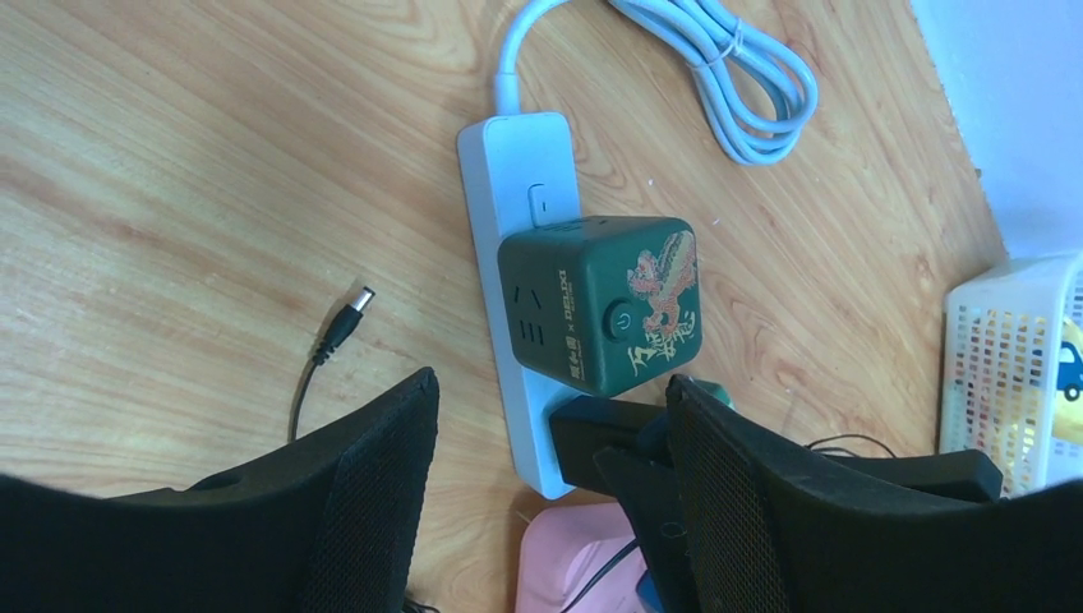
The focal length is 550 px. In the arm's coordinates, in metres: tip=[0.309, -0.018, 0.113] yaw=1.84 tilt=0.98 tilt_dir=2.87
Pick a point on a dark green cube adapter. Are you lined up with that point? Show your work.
Dark green cube adapter: pixel (599, 281)
Spot straight below the gripper: (399, 336)
Gap right in the picture ≈ 0.032 m
Gap up in the picture ≈ 0.026 m
Picture right, in the arm's axes = (cos(yaw), sin(yaw)) = (cos(1.84), sin(1.84)) = (-0.266, 0.964)
Picture up, in the arm's axes = (-sin(yaw), cos(yaw)) = (-0.964, -0.266)
Move = gap right × picture right + gap up × picture up = 0.032 × (-0.266, 0.964) + 0.026 × (-0.964, -0.266) = (-0.034, 0.024) m
Goal = tip + move = (0.309, -0.018) + (-0.034, 0.024) = (0.275, 0.006) m
Length of the move = √((-0.034)² + 0.024²) = 0.042 m
Lined up (within 0.02 m)? 0.042 ≥ 0.02, so no
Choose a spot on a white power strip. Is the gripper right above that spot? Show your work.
White power strip: pixel (516, 156)
Spot straight below the gripper: (399, 336)
Gap right in the picture ≈ 0.037 m
Gap up in the picture ≈ 0.075 m
Picture right, in the arm's axes = (cos(yaw), sin(yaw)) = (cos(1.84), sin(1.84)) = (-0.266, 0.964)
Picture up, in the arm's axes = (-sin(yaw), cos(yaw)) = (-0.964, -0.266)
Move = gap right × picture right + gap up × picture up = 0.037 × (-0.266, 0.964) + 0.075 × (-0.964, -0.266) = (-0.082, 0.016) m
Goal = tip + move = (0.309, -0.018) + (-0.082, 0.016) = (0.227, -0.002) m
Length of the move = √((-0.082)² + 0.016²) = 0.084 m
Lined up (within 0.02 m)? 0.084 ≥ 0.02, so no
